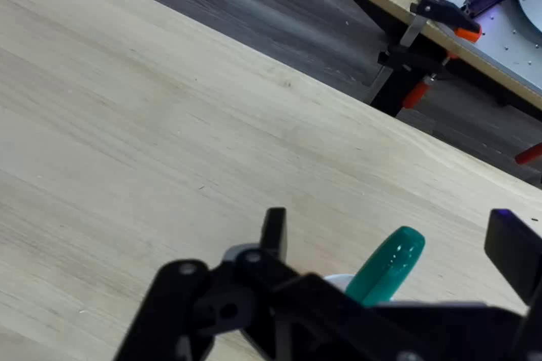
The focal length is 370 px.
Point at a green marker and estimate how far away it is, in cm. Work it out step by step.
Position in the image: (380, 277)
Opposite edges: (371, 255), (404, 279)
Apparent size = √((404 − 371)² + (279 − 255)²) = 41 px
Physical size ≈ 1.9 cm
Depth = focal length × physical size ÷ apparent size = 370 × 1.9 ÷ 41 = 17.1 cm
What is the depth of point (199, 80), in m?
0.32
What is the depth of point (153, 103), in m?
0.31
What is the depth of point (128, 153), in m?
0.29
